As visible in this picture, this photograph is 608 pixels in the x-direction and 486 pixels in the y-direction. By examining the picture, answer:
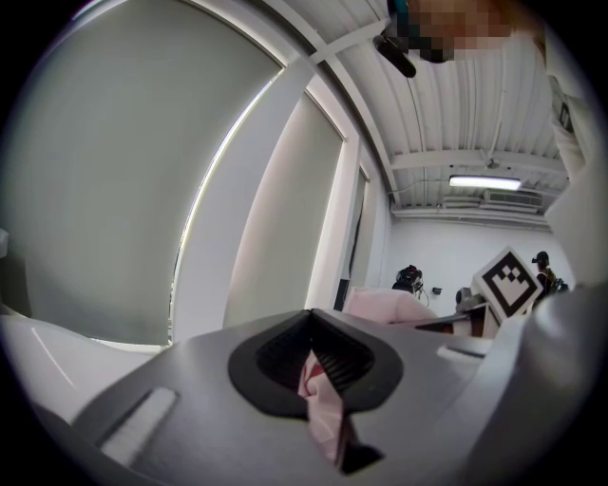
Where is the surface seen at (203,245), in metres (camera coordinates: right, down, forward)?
(-0.385, 0.012, 0.470)

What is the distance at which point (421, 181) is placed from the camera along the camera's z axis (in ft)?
6.455

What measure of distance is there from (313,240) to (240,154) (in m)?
0.841

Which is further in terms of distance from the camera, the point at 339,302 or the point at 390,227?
the point at 390,227

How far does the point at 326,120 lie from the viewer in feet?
3.896

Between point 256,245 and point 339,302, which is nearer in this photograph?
point 256,245

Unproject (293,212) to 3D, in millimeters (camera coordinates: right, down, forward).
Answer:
(-96, -214, 998)

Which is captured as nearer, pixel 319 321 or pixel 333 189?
pixel 319 321

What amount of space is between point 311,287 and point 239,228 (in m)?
0.843

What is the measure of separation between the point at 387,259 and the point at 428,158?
1.929m

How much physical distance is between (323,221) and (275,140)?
2.599ft

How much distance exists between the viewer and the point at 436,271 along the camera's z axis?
2.138m

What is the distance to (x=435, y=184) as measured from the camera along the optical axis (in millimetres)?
1897

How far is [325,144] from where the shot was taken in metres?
1.206

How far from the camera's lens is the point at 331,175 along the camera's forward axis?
4.298 ft

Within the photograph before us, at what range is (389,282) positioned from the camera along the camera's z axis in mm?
2665

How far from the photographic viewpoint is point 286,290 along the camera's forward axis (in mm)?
1015
